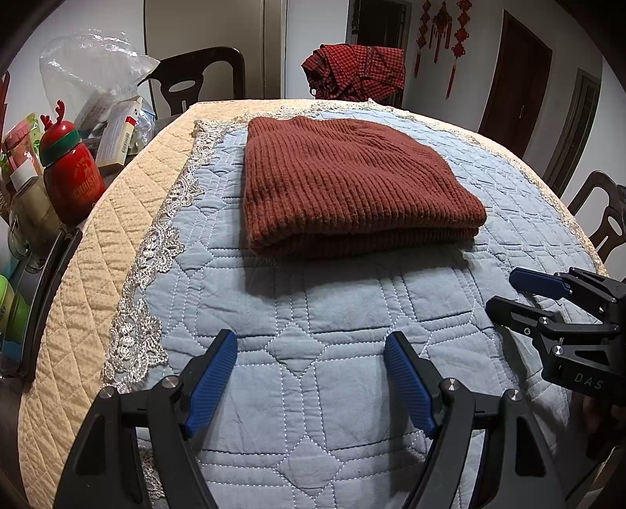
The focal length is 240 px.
Q: How distant is the rust-brown knitted sweater near [349, 183] from the red checked cloth near [357, 71]?
a. 75.3 centimeters
b. 156.2 centimeters
c. 108.5 centimeters
A: c. 108.5 centimeters
Q: distance camera the surface at [180, 354]
a. 10.5 centimeters
b. 6.1 centimeters
A: a. 10.5 centimeters
Q: Less than 66 centimeters between the lens and the red checked cloth near [357, 71]?
a. No
b. Yes
A: a. No
